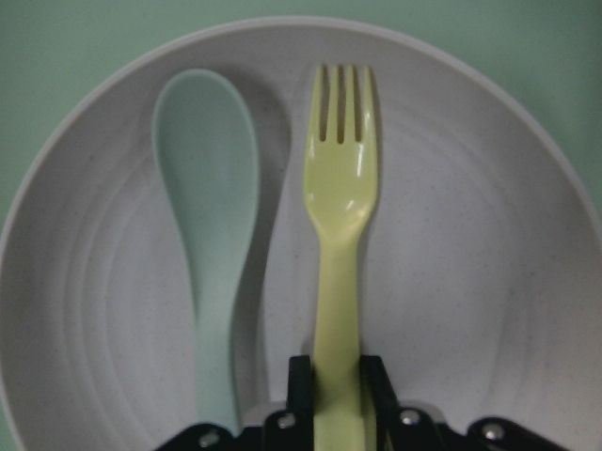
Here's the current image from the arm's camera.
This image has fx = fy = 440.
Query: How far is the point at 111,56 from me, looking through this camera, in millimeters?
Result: 165 millimeters
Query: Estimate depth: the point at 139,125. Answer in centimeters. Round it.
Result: 15 centimeters
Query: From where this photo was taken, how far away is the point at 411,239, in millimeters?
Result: 153 millimeters
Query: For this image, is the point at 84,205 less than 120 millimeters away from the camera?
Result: no
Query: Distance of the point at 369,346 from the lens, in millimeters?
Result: 158 millimeters
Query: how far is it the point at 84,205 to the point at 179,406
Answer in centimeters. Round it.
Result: 8 centimeters
